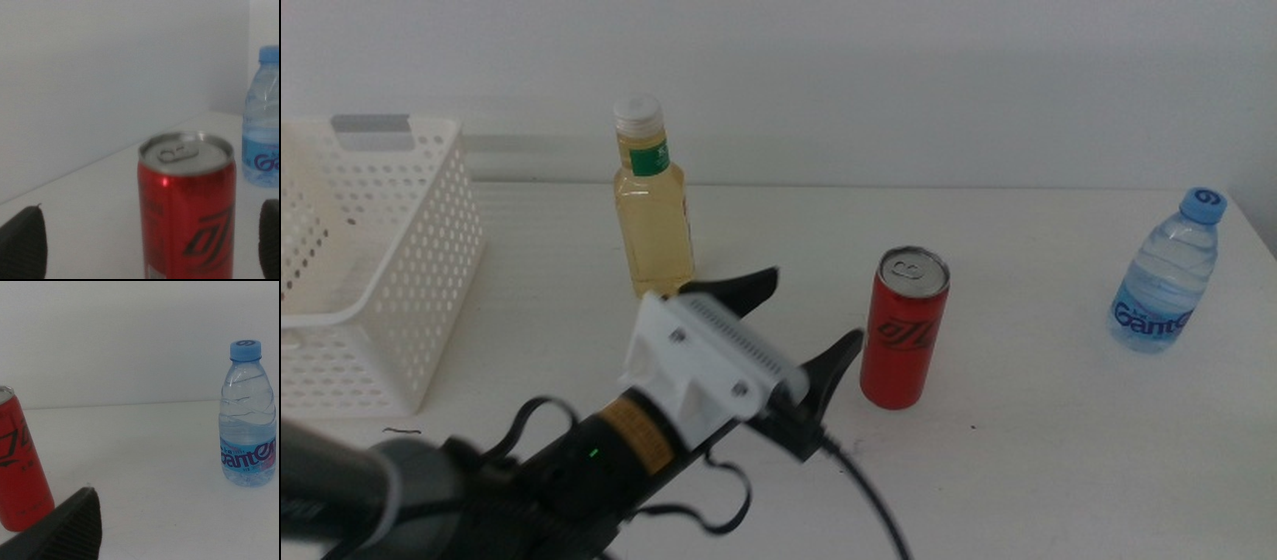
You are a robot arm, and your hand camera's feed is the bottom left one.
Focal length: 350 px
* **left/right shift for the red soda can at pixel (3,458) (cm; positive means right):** -17.8
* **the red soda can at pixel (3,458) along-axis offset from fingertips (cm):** 19.3
